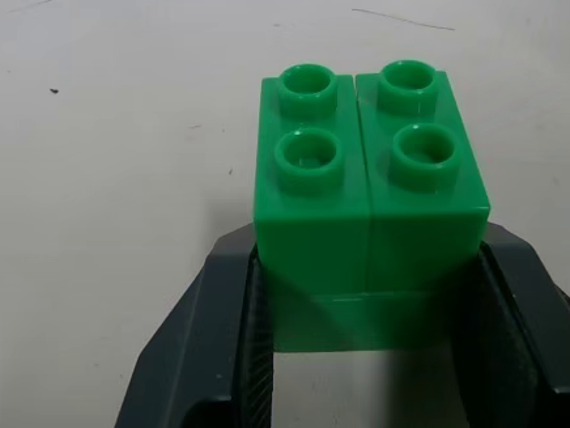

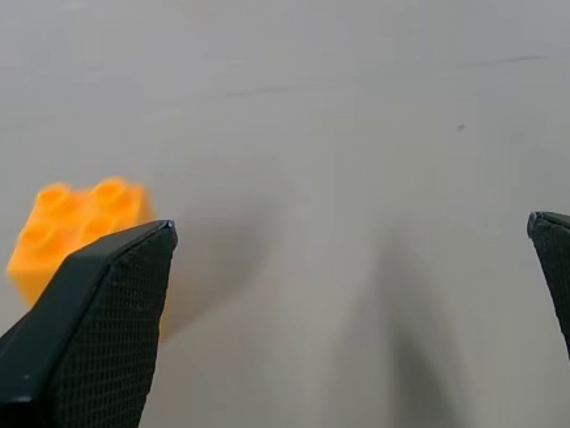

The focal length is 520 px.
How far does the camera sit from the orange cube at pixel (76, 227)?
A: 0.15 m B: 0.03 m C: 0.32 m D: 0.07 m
A
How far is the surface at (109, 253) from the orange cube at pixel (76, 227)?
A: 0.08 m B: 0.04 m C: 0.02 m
A
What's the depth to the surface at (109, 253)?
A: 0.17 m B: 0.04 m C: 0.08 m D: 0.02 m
C
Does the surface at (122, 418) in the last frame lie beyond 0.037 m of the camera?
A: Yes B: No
A
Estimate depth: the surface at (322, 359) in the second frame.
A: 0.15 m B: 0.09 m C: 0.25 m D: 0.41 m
A
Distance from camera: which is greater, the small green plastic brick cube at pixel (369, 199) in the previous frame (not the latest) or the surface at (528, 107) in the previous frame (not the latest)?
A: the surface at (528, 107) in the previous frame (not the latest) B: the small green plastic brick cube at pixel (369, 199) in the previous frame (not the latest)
A
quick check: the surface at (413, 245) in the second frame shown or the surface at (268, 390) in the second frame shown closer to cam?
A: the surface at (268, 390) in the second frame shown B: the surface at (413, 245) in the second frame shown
A
